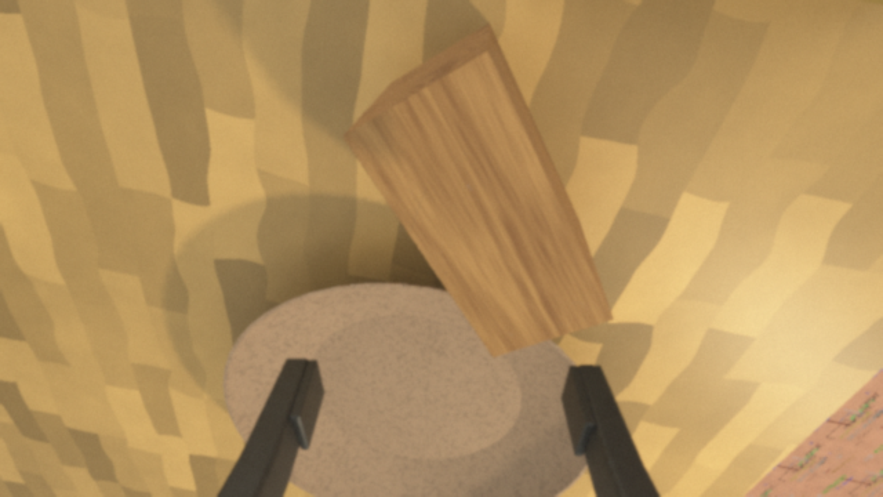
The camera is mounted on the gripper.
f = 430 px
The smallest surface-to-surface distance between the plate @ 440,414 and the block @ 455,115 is 0.3 inches.
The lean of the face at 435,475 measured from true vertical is 64 degrees.
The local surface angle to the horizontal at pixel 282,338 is 30 degrees.
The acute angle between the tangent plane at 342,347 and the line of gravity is 90 degrees.
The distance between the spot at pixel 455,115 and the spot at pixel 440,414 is 10.0 inches.
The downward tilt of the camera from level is 57 degrees.
